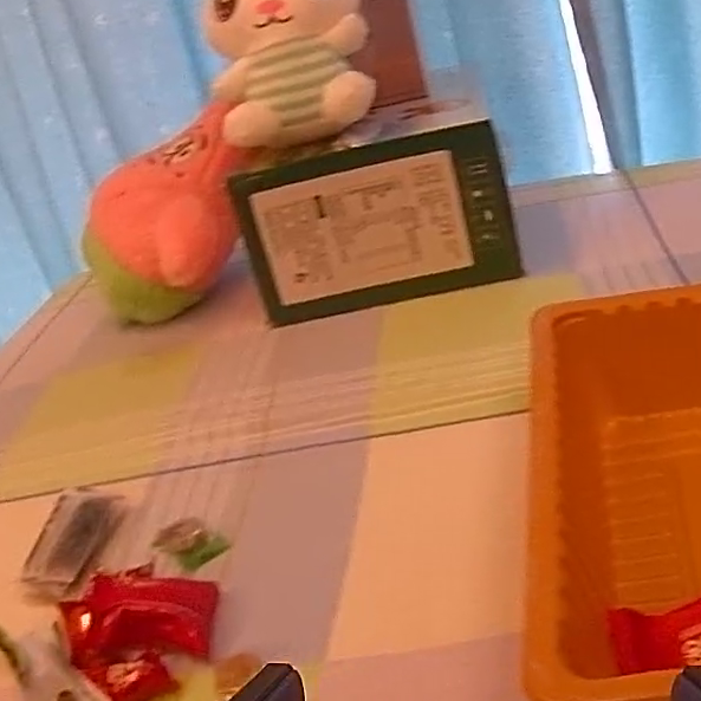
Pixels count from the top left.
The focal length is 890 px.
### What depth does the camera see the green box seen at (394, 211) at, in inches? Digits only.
24.7

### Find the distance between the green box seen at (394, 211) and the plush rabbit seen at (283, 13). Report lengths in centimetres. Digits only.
17.3

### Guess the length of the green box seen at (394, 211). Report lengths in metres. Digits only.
0.199

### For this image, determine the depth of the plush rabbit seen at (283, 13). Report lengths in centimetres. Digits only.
57.5

